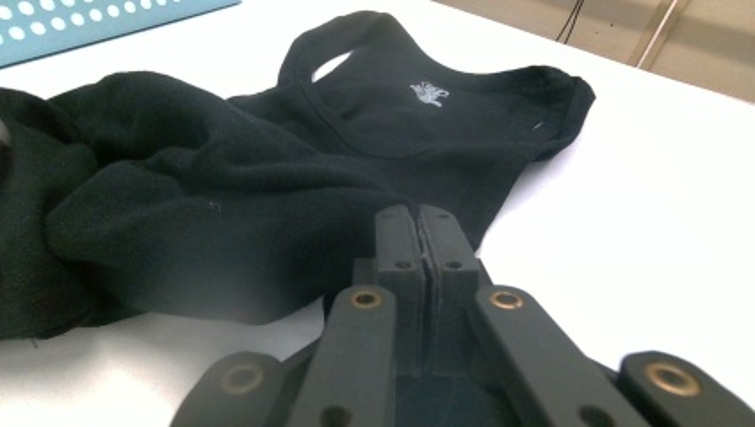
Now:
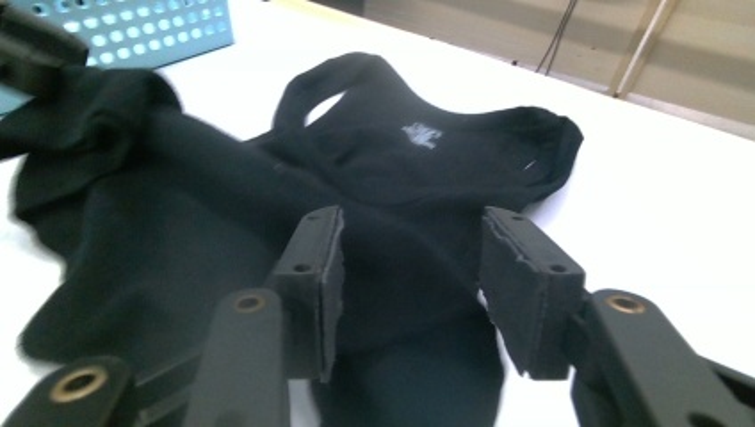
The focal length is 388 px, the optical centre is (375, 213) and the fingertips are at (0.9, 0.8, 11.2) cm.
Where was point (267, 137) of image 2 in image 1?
[272, 91]
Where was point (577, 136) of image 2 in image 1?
[589, 95]
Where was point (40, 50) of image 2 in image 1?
out of view
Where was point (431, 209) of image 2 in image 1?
[436, 163]
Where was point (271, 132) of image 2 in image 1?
[277, 86]
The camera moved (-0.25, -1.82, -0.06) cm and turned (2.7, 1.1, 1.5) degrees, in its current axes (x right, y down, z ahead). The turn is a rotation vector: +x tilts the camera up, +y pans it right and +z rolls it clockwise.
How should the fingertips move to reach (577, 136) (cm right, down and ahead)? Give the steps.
In image 1: (589, 95)
Lens distortion: small
Corrected for the turn = (589, 95) rotated by (-2.7, -1.1, -1.5) degrees = (574, 110)
Shift in y = 110 − 136 = -26 px
Pixels from centre = 110 − 213 = -103 px
Depth = (focal length × move down − pixels from centre × move ahead) ÷ shift = (388 × (-1.82) − (-103) × (-0.06)) ÷ (-26) = (-706.16 − 6.18) ÷ (-26) = -712.34 ÷ (-26) = 27.4 cm
Right of the camera = (x − centre x) × depth ÷ focal length = (577 − 375) × 27.4 ÷ 388 = 14.3 cm
Down from the camera = (y − centre y) × depth ÷ focal length = (136 − 213) × 27.4 ÷ 388 = -5.4 cm
From the fingertips = (right, down, depth) − fingertips = (14.3, -5.4, 27.4) − (0.9, 0.8, 11.2) = (13.4, -6.2, 16.2) cm
Between the fingers? no
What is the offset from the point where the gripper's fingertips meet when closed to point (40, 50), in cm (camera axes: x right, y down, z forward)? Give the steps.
In image 1: out of view, so can't triangulate
Depth by eye ≈ 19.7 cm
Right of the camera ≈ -17.2 cm
Down from the camera ≈ -8.4 cm
From the fingertips = (right, down, depth) − fingertips = (-17.2, -8.4, 19.7) − (0.9, 0.8, 11.2) = (-18.1, -9.2, 8.5) cm
Between the fingers? no
